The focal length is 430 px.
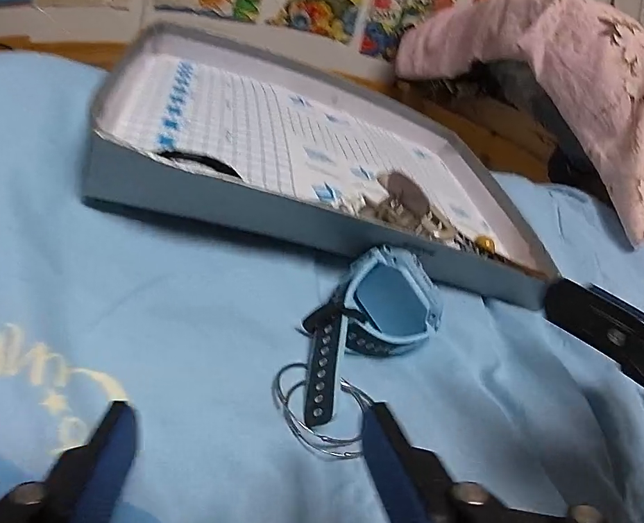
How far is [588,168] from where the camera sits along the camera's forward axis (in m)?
0.55

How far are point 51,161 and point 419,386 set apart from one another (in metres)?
0.23

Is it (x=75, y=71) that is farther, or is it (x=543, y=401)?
(x=75, y=71)

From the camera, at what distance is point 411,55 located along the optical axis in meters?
0.96

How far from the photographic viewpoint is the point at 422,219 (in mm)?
257

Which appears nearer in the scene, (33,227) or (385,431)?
(385,431)

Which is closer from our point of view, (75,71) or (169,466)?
(169,466)

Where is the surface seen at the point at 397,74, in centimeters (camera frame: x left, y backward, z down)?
(-21.1, -104.1, -48.9)

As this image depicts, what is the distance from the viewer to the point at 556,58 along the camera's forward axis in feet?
1.83

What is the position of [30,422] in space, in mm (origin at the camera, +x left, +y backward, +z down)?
(92, -107, 51)

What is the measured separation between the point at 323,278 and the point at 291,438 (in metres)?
0.10

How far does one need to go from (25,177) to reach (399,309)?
209mm

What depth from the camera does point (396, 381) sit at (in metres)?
0.21

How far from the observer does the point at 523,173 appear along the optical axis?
752mm

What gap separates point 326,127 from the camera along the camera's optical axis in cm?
37.9

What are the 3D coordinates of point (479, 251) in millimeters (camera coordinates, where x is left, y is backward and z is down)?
(-112, -289, -9)

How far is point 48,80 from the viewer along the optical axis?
233 millimetres

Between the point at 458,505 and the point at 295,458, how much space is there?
87mm

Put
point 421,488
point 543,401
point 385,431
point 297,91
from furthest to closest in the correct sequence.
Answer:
point 297,91
point 543,401
point 385,431
point 421,488

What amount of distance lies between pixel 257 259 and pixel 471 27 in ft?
2.67

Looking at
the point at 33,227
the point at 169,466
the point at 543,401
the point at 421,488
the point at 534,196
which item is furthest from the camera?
the point at 534,196

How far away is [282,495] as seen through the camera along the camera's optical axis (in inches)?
5.07

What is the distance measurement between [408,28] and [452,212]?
36.52 inches
